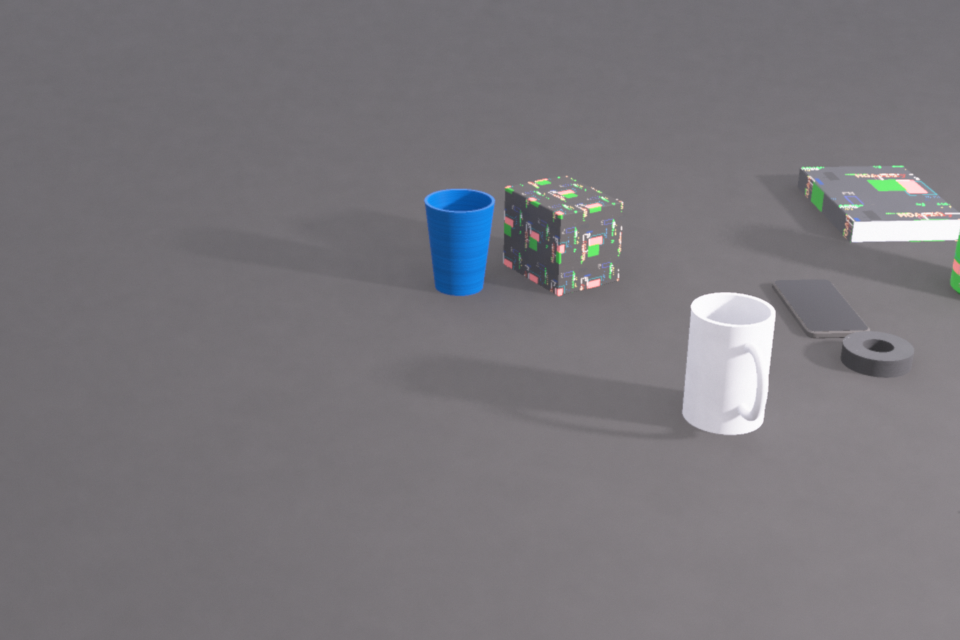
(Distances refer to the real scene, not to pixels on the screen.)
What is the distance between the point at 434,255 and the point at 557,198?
0.158 m

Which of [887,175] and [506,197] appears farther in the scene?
[887,175]

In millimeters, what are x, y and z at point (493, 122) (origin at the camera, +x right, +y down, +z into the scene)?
(22, -320, 2194)

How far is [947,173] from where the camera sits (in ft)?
6.513

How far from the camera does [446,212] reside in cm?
149.8

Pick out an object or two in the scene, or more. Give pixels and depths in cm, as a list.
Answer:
- cup (459,238): 151.1 cm
- mug (728,363): 123.3 cm

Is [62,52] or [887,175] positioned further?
[62,52]

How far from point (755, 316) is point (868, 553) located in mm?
276

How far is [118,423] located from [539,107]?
3.919ft

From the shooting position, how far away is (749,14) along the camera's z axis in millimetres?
2995

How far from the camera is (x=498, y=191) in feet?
6.180

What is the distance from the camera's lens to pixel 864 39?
2.784 meters

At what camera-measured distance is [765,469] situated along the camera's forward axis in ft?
3.956

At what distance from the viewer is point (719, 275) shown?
161.6 centimetres

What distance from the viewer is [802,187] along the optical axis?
1899 mm

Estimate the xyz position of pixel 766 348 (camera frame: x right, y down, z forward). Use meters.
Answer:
(0.263, 0.026, 1.241)

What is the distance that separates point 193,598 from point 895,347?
0.768 meters

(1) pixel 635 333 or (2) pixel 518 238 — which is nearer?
(1) pixel 635 333
